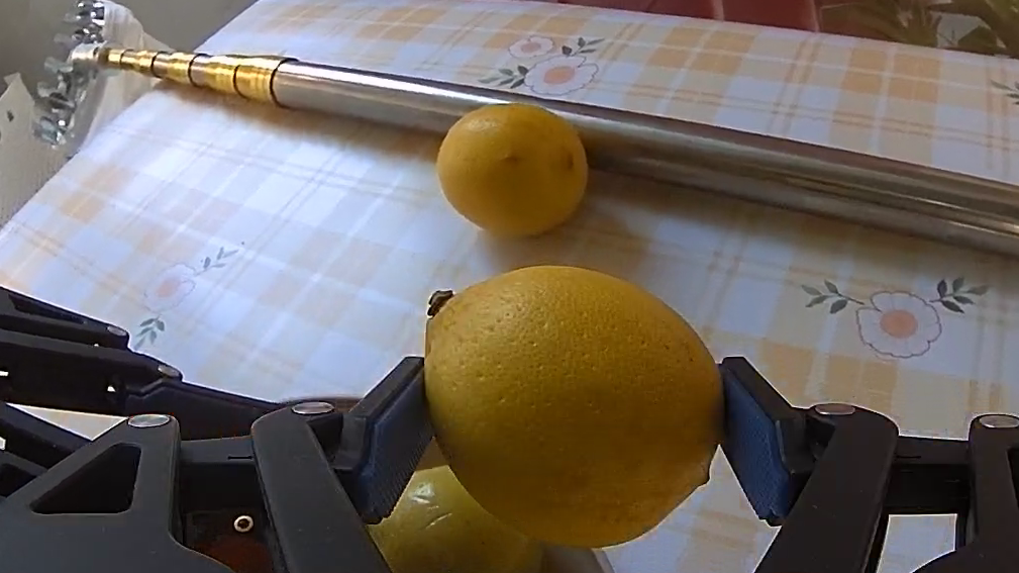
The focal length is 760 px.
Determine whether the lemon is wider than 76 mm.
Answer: no
